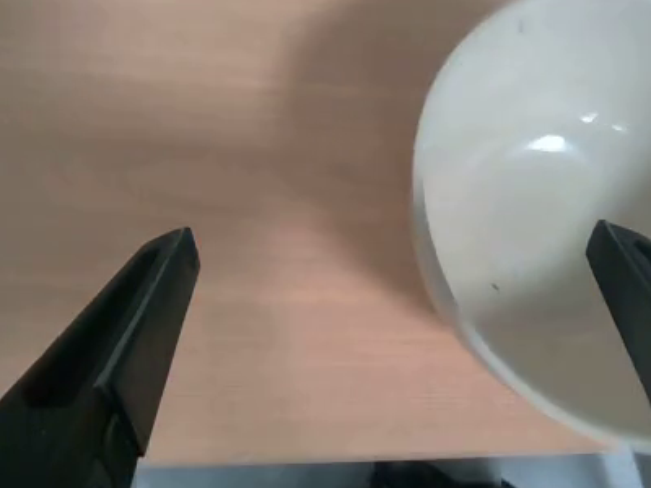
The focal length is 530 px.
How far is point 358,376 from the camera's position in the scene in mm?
178

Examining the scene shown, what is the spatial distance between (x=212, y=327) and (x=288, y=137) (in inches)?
2.93

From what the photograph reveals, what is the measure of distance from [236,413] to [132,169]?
9.1 centimetres

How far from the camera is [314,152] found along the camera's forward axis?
0.652ft

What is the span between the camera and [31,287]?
0.576 ft

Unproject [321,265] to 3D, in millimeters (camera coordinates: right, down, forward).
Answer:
(-1, 8, 187)

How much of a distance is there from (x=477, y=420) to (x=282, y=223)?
0.097 meters

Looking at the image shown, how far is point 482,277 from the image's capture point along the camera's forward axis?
192 millimetres

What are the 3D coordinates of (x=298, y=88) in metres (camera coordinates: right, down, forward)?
(-0.010, -0.059, 0.205)

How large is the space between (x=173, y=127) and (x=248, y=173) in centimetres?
3.1

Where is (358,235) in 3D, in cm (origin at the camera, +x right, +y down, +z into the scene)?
(1.2, -0.3, 19.2)

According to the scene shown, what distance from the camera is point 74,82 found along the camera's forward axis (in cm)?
19.6

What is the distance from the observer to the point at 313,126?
0.202m

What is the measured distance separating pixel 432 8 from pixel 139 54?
0.118m

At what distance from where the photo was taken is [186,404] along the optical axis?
6.72 inches

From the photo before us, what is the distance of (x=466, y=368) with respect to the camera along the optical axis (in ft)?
0.598

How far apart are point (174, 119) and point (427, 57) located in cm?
10.2

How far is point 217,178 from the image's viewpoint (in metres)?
0.192
